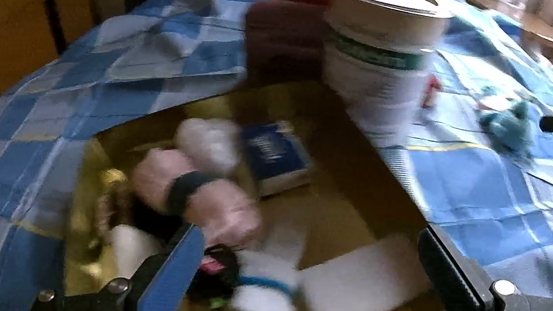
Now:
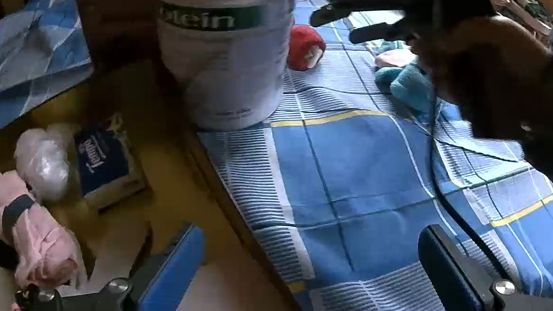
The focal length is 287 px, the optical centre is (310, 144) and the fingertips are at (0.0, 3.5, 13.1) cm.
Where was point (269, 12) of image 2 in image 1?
[425, 61]
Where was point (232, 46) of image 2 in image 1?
[397, 82]
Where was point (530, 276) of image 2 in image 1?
out of view
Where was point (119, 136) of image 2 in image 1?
[291, 138]
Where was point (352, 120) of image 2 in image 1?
[466, 150]
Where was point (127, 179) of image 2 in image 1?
[304, 173]
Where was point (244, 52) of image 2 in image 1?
[403, 88]
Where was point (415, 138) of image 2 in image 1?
[510, 169]
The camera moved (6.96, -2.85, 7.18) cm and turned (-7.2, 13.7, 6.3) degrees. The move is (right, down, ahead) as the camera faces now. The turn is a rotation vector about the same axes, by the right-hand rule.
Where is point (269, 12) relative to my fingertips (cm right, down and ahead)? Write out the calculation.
Match in image 1: (425, 61)
Lens distortion: too large to triangulate
Depth: about 19.3 cm
Right of the camera: about -3.0 cm
Down from the camera: about -9.6 cm
Offset = (right, down, depth) - fingertips = (-3.0, -9.6, 19.3) - (0.0, 3.5, 13.1) = (-3.0, -13.1, 6.2) cm
If I closed now, would that point be between the fingertips? no
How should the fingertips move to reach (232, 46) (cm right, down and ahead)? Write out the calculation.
Match in image 1: (397, 82)
Lens distortion: too large to triangulate
Depth: about 19.7 cm
Right of the camera: about -5.7 cm
Down from the camera: about -7.2 cm
Offset = (right, down, depth) - fingertips = (-5.7, -7.2, 19.7) - (0.0, 3.5, 13.1) = (-5.7, -10.7, 6.6) cm
If I closed now, would that point be between the fingertips? no
